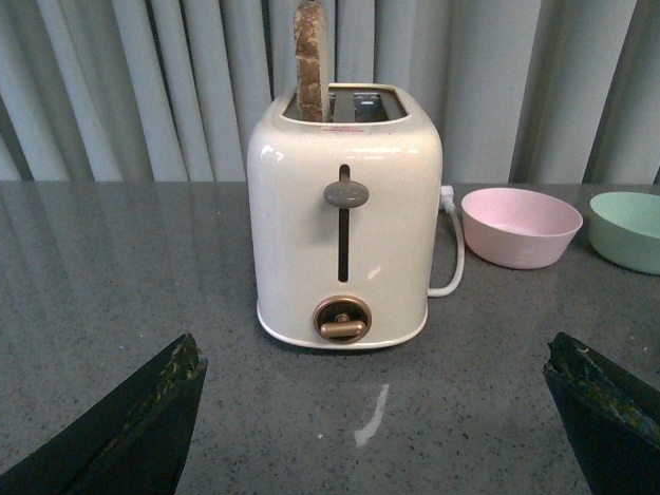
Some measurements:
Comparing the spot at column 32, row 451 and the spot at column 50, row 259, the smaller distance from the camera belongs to the spot at column 32, row 451.
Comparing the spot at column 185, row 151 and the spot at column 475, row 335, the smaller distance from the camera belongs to the spot at column 475, row 335.
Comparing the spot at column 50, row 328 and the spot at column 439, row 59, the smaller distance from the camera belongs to the spot at column 50, row 328.
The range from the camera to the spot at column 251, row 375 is 294 millimeters.
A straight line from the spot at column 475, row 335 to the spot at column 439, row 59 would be 399 millimeters long.
